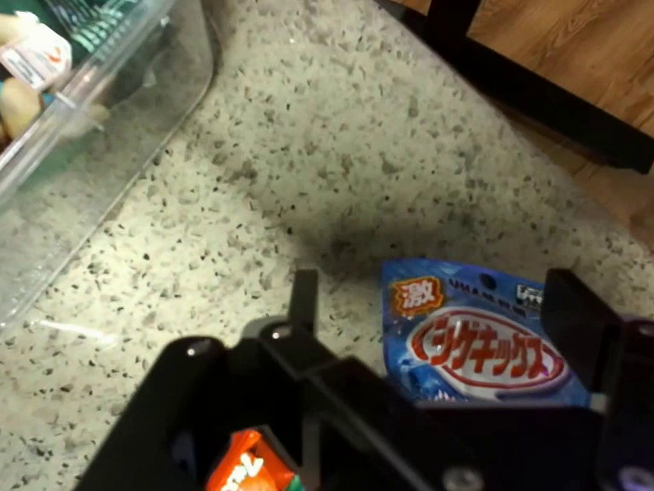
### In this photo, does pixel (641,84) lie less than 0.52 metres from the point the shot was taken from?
no

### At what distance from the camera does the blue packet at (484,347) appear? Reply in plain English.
0.171 metres.

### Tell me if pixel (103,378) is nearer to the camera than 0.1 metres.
no

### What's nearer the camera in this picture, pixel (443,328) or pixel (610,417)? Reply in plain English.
The nearer one is pixel (610,417).

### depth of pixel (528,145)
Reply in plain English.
Maybe 0.206 metres.

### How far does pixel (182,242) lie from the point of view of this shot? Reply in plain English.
I'd say 0.202 metres.

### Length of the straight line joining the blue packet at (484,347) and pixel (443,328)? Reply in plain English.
They're about 0.016 metres apart.

